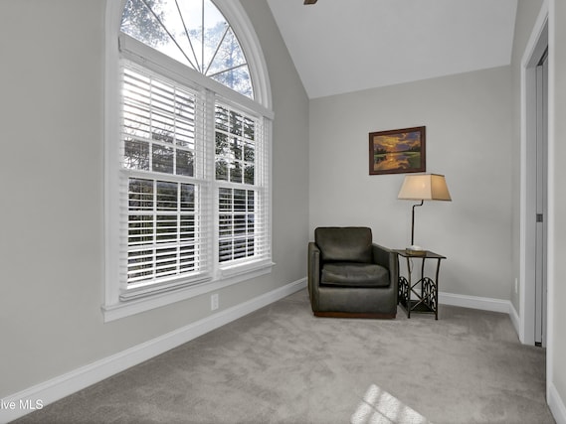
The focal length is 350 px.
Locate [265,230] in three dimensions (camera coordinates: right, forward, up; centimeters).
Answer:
(-19, 370, -20)

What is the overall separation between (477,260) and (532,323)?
3.63 feet

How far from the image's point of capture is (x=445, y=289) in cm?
394

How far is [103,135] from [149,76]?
0.57 meters

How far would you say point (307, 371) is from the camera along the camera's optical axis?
2192mm

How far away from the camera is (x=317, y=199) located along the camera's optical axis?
4633 millimetres

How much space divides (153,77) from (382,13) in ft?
8.22

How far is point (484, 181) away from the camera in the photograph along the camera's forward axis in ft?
12.3

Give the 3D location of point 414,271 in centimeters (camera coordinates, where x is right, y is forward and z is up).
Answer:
(151, 407, -69)

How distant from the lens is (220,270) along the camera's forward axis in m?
2.98

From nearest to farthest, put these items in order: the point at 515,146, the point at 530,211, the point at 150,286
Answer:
the point at 150,286, the point at 530,211, the point at 515,146

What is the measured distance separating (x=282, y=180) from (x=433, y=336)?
2185 millimetres

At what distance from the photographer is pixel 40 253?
1724 mm

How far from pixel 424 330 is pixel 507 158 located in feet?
6.58

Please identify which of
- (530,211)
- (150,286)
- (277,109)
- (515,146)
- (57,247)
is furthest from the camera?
(277,109)

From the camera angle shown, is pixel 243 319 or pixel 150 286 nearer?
pixel 150 286

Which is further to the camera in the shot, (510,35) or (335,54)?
(335,54)

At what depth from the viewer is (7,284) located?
62.8 inches

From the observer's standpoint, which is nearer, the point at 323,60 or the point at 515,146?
the point at 515,146

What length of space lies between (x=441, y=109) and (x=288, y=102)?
1719 millimetres

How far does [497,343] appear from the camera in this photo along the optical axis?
9.01ft

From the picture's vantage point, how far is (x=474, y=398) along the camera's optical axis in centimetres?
191

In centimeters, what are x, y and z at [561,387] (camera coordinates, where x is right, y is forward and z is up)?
(133, 171, -84)
